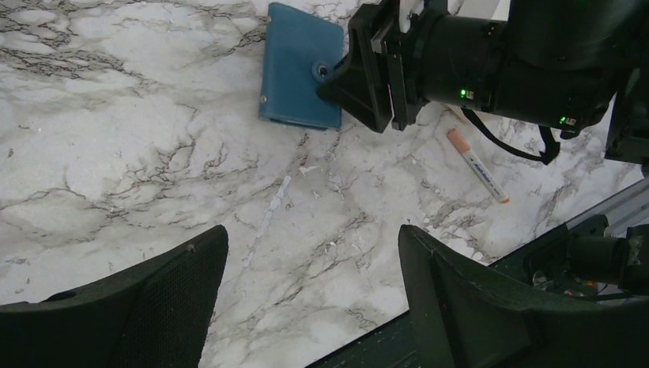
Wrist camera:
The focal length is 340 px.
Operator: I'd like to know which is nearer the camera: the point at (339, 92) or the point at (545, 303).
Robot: The point at (545, 303)
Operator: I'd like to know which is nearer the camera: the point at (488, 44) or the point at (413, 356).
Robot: The point at (488, 44)
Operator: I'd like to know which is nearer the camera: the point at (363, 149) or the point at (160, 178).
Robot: The point at (160, 178)
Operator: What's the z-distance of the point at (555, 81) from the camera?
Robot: 0.19 m
